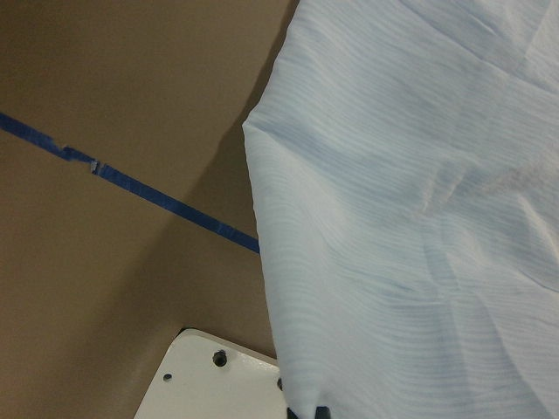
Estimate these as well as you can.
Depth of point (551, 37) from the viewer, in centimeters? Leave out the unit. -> 36.5
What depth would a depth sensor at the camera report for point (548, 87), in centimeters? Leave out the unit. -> 37.0
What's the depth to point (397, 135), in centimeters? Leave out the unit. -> 34.2
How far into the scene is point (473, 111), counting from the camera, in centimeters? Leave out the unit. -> 35.7
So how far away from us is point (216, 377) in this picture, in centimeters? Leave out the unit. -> 33.1
